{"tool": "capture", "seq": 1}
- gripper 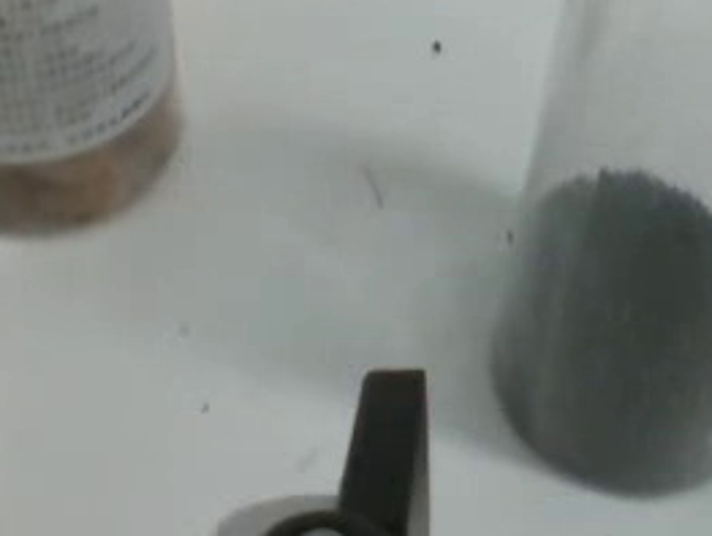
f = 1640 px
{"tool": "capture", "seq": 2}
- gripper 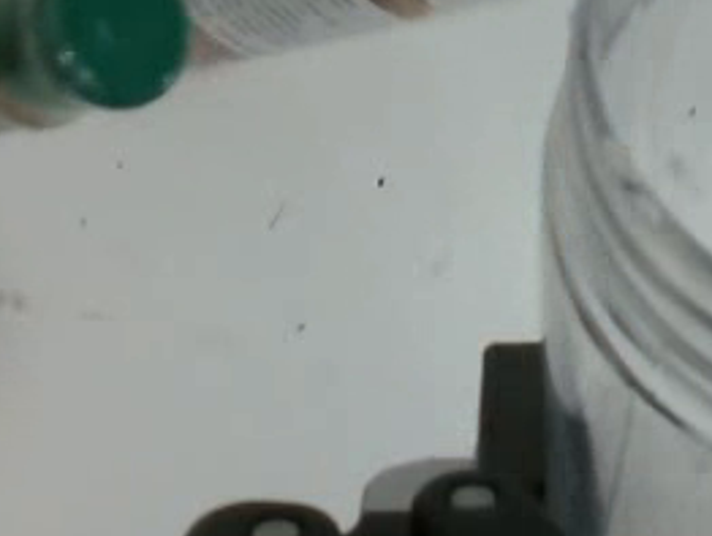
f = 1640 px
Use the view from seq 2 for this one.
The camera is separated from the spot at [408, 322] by 53.2cm.
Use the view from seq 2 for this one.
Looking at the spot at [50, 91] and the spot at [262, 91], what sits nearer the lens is the spot at [50, 91].
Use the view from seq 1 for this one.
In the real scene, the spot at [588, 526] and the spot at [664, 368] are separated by 5.6cm, point to point.
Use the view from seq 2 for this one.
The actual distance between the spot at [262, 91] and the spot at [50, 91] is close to 16.4cm.
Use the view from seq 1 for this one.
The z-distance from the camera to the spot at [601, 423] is 32.8cm.
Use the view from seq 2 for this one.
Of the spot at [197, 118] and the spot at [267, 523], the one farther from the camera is the spot at [197, 118].
